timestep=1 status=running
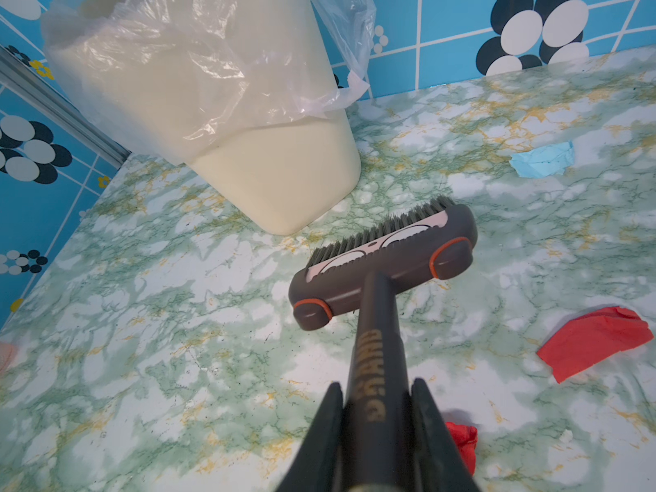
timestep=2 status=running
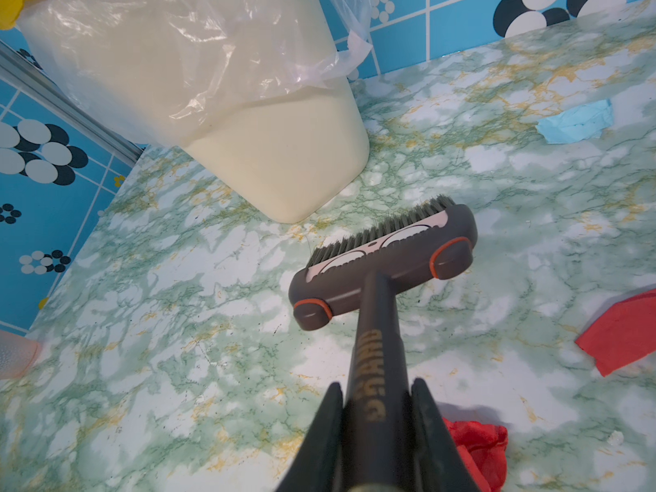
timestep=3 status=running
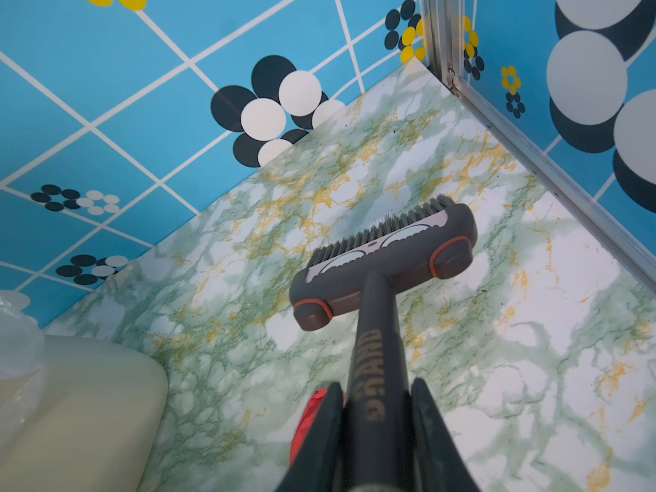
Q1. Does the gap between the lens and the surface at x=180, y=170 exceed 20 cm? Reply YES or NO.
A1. YES

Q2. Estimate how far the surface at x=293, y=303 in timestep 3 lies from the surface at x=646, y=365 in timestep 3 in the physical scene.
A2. about 26.9 cm

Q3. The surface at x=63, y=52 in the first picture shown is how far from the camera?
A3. about 21.7 cm

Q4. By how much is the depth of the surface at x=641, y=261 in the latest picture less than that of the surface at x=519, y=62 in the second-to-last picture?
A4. 11.5 cm

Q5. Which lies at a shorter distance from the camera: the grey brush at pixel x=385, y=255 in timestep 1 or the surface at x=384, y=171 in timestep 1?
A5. the grey brush at pixel x=385, y=255 in timestep 1

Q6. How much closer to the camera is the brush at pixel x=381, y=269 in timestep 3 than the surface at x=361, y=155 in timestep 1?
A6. 28.9 cm

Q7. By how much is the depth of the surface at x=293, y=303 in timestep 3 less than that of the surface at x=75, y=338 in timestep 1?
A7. 31.8 cm

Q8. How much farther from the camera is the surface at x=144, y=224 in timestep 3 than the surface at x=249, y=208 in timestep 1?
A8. 6.9 cm

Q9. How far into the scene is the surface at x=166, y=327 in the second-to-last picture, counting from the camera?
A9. about 43.0 cm

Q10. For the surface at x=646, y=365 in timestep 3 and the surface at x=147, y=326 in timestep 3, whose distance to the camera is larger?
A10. the surface at x=147, y=326 in timestep 3

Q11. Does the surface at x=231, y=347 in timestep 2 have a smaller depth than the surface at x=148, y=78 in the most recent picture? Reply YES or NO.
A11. NO

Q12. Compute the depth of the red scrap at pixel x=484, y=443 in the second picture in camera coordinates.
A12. about 19.1 cm

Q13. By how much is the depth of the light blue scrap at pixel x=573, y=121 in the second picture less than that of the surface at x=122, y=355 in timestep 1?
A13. 19.1 cm

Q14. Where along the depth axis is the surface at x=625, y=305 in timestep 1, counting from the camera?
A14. about 21.6 cm

